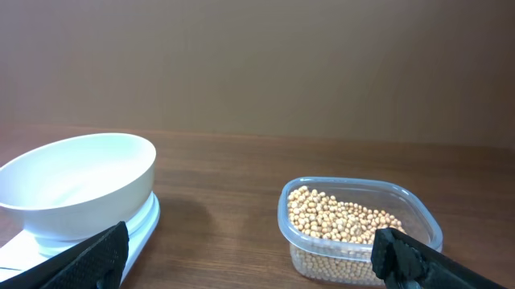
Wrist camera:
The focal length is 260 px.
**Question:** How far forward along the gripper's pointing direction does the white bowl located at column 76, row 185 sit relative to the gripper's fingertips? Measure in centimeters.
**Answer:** 22.6cm in the pointing direction.

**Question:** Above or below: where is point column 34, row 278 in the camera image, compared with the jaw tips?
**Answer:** Point column 34, row 278 appears below the jaw tips in the camera image.

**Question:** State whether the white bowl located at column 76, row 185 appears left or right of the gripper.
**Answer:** Should be left.

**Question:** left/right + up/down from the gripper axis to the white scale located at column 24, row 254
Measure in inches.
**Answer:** It's 9.9in left and 6.1in down in the gripper's frame.

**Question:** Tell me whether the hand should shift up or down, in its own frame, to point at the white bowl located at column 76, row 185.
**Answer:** In the gripper frame, the vertical direction toward the white bowl located at column 76, row 185 is down.

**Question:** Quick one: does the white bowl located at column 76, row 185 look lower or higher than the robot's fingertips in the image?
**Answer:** The white bowl located at column 76, row 185 is higher in the image.

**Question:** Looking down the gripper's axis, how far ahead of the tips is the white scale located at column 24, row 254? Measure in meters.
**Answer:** 0.133m more.

